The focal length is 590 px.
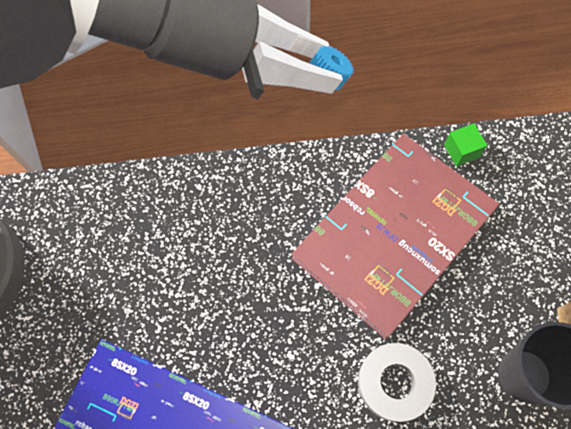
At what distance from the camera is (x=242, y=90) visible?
4.904 ft

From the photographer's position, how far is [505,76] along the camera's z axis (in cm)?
148.6

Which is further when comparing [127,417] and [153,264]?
[153,264]

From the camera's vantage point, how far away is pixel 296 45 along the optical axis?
1.465 feet

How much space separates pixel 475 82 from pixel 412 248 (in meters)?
1.016

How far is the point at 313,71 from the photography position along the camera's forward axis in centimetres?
41.9

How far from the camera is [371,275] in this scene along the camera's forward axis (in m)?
0.587

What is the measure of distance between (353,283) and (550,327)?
179 millimetres

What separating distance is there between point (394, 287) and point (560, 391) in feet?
0.556

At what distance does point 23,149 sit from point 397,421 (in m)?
1.099

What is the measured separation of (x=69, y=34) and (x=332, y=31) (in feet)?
4.299

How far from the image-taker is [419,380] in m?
0.548

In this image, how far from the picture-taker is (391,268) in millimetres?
589

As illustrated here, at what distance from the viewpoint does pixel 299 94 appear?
1486mm

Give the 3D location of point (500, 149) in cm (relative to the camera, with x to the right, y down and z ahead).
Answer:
(23.4, -7.1, 64.9)

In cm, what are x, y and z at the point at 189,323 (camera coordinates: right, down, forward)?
(-9.5, 10.8, 59.2)

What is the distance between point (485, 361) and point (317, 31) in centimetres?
116.2

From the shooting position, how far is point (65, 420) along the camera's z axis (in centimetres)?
37.0

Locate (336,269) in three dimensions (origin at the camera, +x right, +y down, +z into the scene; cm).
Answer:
(5.1, 5.4, 59.0)
